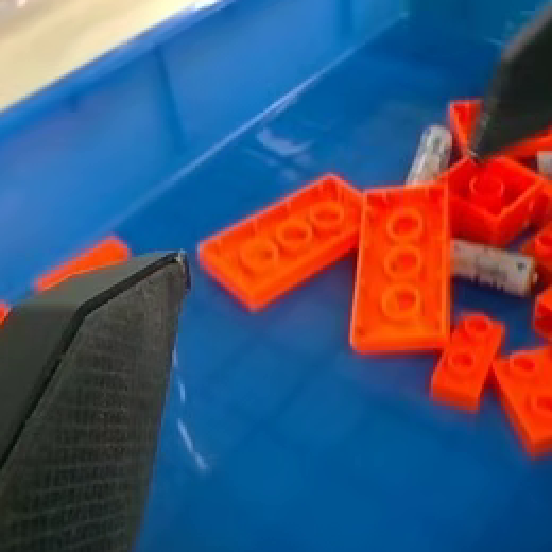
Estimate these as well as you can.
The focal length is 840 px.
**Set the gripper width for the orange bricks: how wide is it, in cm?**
2.9 cm

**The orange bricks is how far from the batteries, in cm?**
3.1 cm

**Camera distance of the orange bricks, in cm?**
26.1 cm

